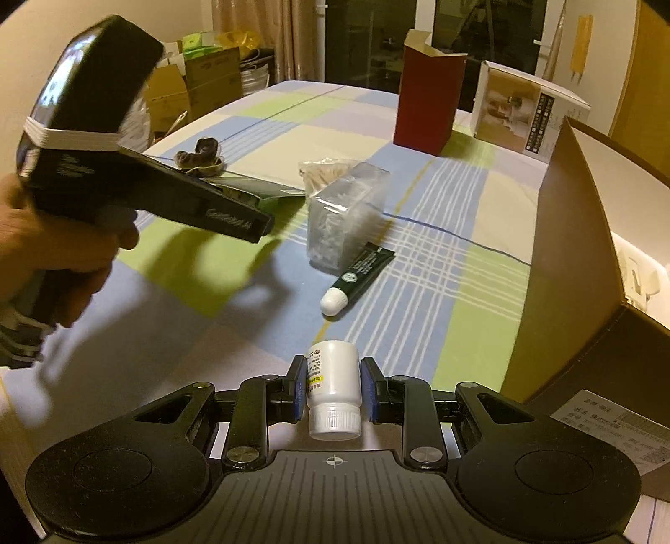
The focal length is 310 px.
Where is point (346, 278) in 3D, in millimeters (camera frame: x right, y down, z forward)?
(9, -8, 213)

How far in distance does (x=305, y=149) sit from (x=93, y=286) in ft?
1.055

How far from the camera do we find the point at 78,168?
0.305 feet

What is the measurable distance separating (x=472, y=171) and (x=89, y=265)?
1.345 ft

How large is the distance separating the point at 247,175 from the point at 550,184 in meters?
0.341

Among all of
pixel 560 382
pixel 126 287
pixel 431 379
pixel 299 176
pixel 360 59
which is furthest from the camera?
pixel 360 59

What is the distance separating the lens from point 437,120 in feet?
1.129

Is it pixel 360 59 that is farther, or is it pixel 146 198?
pixel 360 59

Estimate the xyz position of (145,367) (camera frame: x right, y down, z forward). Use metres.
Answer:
(-0.124, 0.052, 0.176)

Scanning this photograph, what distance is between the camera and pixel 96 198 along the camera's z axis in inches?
4.21

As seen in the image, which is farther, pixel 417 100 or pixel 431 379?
pixel 417 100

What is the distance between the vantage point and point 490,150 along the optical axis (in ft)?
1.352

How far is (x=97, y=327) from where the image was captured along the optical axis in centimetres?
19.3

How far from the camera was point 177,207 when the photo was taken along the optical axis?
0.442ft

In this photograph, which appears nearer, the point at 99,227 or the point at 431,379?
the point at 99,227

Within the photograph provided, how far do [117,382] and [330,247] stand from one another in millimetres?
177

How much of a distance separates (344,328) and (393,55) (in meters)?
1.824

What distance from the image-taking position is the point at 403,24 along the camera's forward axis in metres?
1.206

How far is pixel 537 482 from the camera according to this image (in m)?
0.041

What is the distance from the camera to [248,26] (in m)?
1.258

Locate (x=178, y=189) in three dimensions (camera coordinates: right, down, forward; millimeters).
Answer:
(-73, -47, 129)

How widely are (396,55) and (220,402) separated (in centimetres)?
190.8

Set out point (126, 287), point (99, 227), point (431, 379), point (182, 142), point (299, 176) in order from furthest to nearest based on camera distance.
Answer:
point (182, 142)
point (299, 176)
point (126, 287)
point (431, 379)
point (99, 227)
